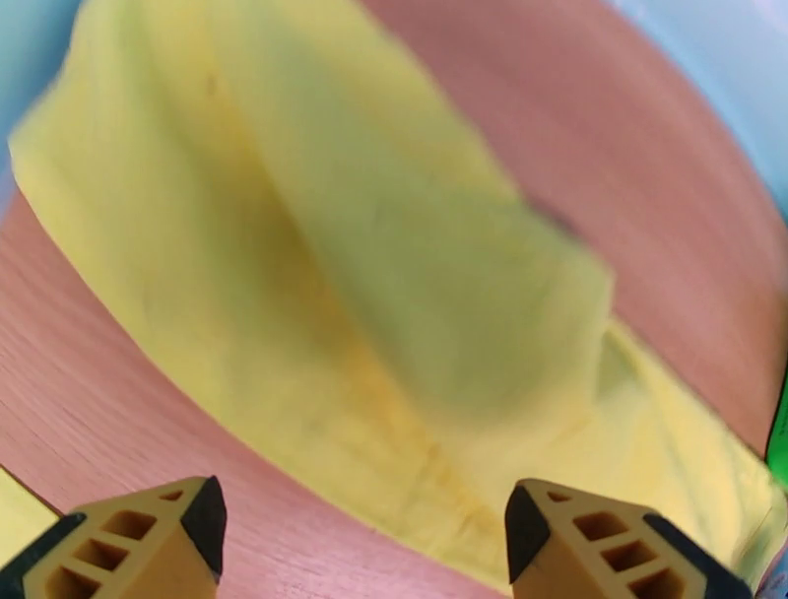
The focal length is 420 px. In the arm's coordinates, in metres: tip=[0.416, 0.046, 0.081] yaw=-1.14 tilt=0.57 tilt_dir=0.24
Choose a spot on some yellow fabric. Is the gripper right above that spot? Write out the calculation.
Yellow fabric: at (255, 177)
Where the gripper would land: (352, 436)
Error right in the picture ~ -0.042 m
Error up in the picture ~ 0.106 m
Picture right, in the arm's axes = (cos(yaw), sin(yaw)) = (cos(-1.14), sin(-1.14)) = (0.418, -0.909)
Picture up, in the arm's axes = (-sin(yaw), cos(yaw)) = (0.909, 0.418)
Move = error right * picture right + error up * picture up = -0.042 * (0.418, -0.909) + 0.106 * (0.909, 0.418) = (0.079, 0.082) m
Target = tip + move = (0.416, 0.046) + (0.079, 0.082) = (0.495, 0.128) m
Length of the move = sqrt(0.079**2 + 0.082**2) = 0.114 m
Lined up (within 0.02 m)? 0.114 >= 0.02, so no
